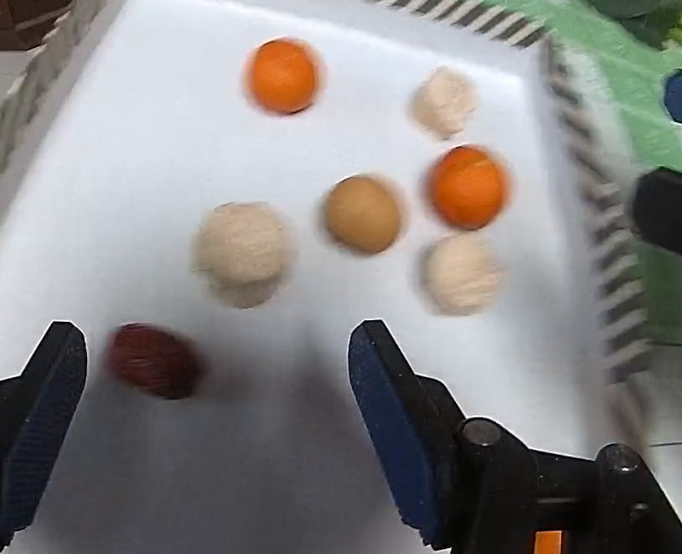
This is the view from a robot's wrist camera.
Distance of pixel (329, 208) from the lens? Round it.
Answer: The distance between the lens and pixel (329, 208) is 7 in.
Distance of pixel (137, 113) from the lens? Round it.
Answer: The distance between the lens and pixel (137, 113) is 7 in.
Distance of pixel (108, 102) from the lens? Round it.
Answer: The distance between the lens and pixel (108, 102) is 7 in.
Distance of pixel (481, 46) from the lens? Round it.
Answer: The distance between the lens and pixel (481, 46) is 10 in.
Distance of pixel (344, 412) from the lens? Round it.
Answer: The distance between the lens and pixel (344, 412) is 6 in.
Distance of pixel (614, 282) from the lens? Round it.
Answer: The distance between the lens and pixel (614, 282) is 7 in.
